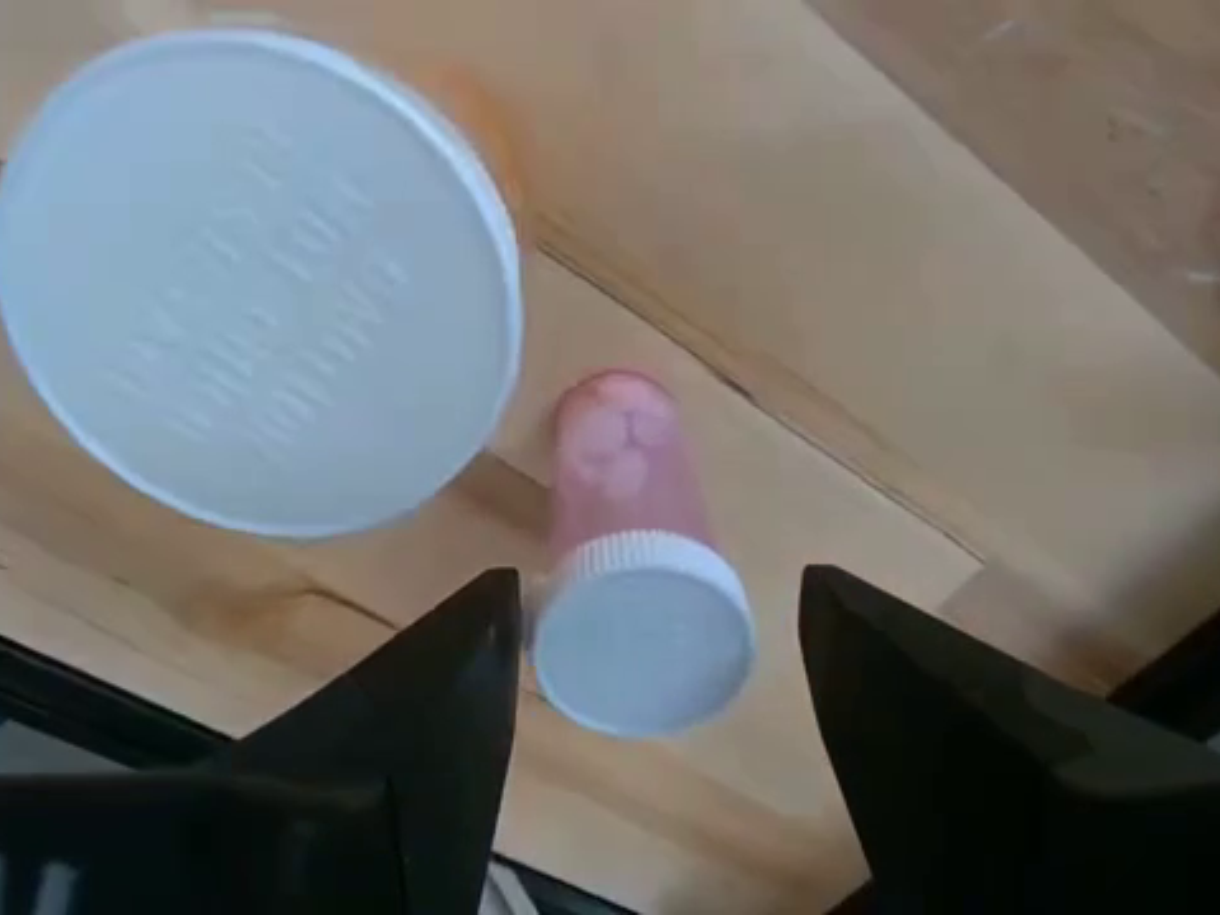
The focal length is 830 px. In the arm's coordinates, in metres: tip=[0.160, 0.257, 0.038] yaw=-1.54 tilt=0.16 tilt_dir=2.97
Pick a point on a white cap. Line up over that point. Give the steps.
White cap: at (639, 644)
Going straight down, the gripper lands at: (675, 600)
Gap right in the picture ≈ -0.005 m
Gap up in the picture ≈ 0.003 m
Picture right, in the arm's axes = (cos(yaw), sin(yaw)) = (cos(-1.54), sin(-1.54)) = (0.031, -1.000)
Picture up, in the arm's axes = (-sin(yaw), cos(yaw)) = (1.000, 0.031)
Move = gap right × picture right + gap up × picture up = -0.005 × (0.031, -1.000) + 0.003 × (1.000, 0.031) = (0.003, 0.005) m
Target = tip + move = (0.160, 0.257) + (0.003, 0.005) = (0.163, 0.262) m
Length of the move = √(0.003² + 0.005²) = 0.006 m
Lined up to begin with (within 0.02 m)? 0.006 < 0.02, so yes
